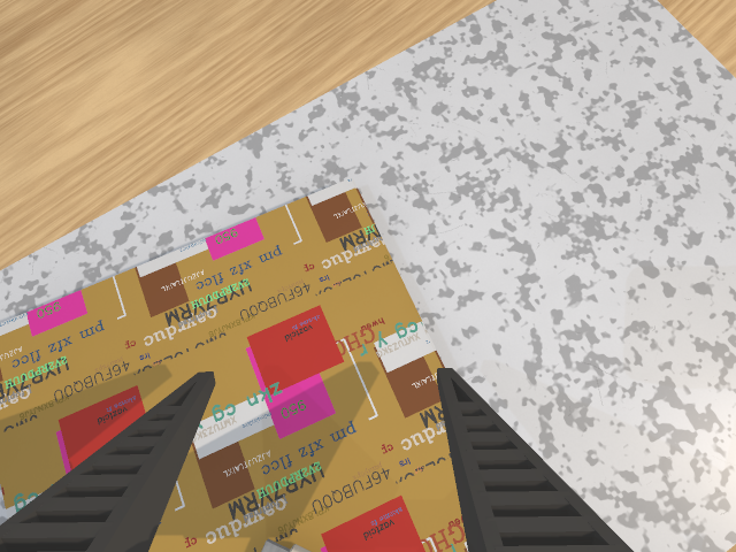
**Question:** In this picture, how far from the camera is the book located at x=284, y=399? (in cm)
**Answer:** 17.8 centimetres

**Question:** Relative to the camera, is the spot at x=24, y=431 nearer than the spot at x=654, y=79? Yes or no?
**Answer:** yes

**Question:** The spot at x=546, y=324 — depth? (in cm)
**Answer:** 19.5 centimetres

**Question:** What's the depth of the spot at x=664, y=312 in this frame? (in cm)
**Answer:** 19.6 centimetres

